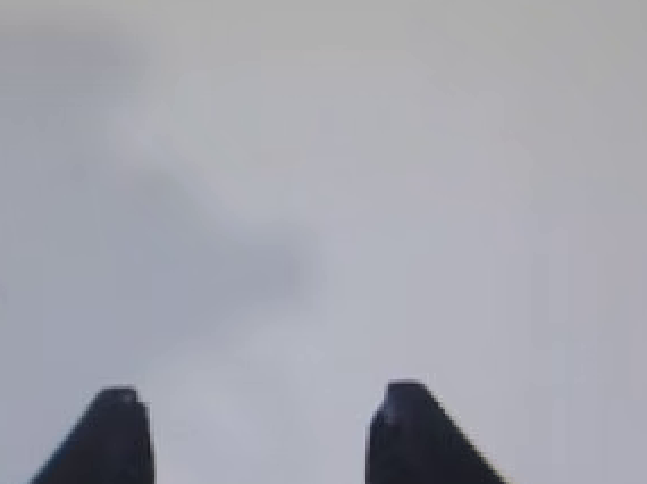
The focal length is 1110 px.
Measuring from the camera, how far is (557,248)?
0.454m

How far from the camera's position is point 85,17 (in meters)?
0.454

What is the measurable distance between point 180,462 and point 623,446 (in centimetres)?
16.7

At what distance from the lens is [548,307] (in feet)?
1.464

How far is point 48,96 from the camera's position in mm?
443

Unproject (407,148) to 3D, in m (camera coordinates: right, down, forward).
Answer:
(0.034, -0.038, 0.457)

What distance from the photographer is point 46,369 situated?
41.4 centimetres

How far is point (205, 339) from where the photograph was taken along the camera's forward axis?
42.5cm

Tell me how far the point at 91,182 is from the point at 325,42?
0.376 ft

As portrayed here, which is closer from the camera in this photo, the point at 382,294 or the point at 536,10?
the point at 382,294

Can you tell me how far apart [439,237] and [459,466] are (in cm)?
35.2

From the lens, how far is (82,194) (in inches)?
17.09

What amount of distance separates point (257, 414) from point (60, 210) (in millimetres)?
110

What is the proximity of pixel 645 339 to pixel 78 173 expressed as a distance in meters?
0.232

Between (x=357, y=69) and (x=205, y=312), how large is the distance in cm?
12.1

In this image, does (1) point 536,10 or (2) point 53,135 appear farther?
(1) point 536,10

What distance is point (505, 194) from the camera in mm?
457

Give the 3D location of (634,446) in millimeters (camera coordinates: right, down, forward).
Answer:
(117, 77, 436)

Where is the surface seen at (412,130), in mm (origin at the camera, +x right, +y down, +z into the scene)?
(36, -46, 459)

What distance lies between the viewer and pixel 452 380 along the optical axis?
0.433 metres
